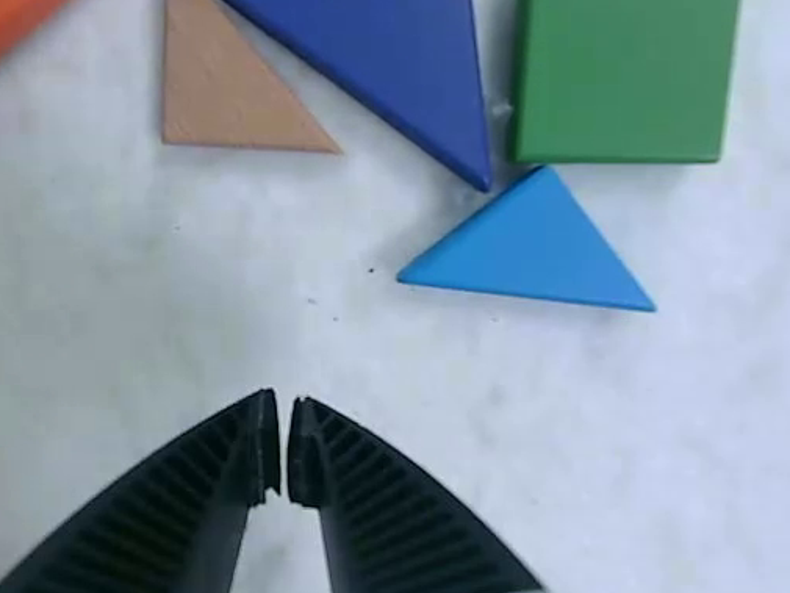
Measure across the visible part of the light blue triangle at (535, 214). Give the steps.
Real size ~ 2.4 cm
Edges: (525, 298), (541, 168)
Apparent size = sqrt((541 - 525)**2 + (298 - 168)**2) = 131 px
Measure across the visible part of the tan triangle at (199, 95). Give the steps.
Real size ~ 2.3 cm
Edges: (161, 127), (256, 50)
Apparent size = sqrt((256 - 161)**2 + (127 - 50)**2) = 122 px
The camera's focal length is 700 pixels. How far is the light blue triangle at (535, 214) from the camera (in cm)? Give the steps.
Depth = focal length * real size / apparent size = 700 * 2.4 / 131 = 12.8 cm
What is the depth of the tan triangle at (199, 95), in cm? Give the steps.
Depth = focal length * real size / apparent size = 700 * 2.3 / 122 = 13.2 cm
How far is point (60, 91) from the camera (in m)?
0.139
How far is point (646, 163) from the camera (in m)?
0.127
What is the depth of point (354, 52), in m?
0.128
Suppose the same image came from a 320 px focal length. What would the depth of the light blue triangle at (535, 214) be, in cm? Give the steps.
Depth = focal length * real size / apparent size = 320 * 2.4 / 131 = 5.9 cm
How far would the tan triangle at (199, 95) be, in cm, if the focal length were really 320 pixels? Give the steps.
Depth = focal length * real size / apparent size = 320 * 2.3 / 122 = 6.0 cm
